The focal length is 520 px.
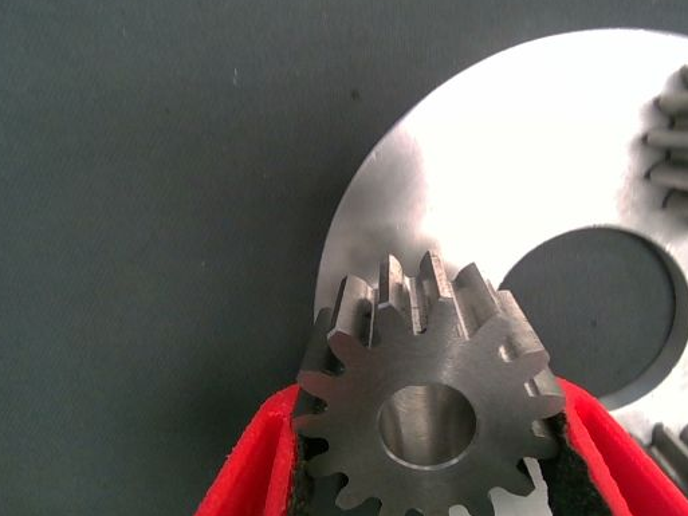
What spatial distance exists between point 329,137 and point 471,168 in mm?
34

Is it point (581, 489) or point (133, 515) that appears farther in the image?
point (133, 515)

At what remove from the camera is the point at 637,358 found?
0.433 ft

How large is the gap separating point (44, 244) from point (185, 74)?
57 mm

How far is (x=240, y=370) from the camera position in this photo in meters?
0.14

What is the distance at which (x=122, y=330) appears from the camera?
14.1 cm

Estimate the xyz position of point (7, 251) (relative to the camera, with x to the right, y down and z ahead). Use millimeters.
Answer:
(-87, -2, 138)

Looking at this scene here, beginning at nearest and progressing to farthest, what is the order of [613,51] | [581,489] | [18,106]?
1. [581,489]
2. [613,51]
3. [18,106]

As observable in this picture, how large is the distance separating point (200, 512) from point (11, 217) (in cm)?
10.4

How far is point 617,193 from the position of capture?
4.57 inches

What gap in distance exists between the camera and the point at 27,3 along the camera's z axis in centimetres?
12.4

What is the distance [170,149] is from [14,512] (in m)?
0.12

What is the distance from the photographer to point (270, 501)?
0.225ft

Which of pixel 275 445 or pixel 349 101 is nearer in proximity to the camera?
pixel 275 445

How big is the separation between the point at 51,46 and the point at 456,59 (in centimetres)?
9.5

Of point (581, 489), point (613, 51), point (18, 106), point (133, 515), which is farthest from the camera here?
point (133, 515)

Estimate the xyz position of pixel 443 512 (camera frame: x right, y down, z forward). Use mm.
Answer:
(16, 42, 83)

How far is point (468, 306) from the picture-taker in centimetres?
8.4

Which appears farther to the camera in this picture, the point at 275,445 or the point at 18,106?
the point at 18,106

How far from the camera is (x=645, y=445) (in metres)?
0.13

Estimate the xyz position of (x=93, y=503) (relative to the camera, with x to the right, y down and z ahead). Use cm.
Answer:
(-7.4, 7.3, 15.5)

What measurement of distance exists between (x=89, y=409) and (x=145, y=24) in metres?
0.10

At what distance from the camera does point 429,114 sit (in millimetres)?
116
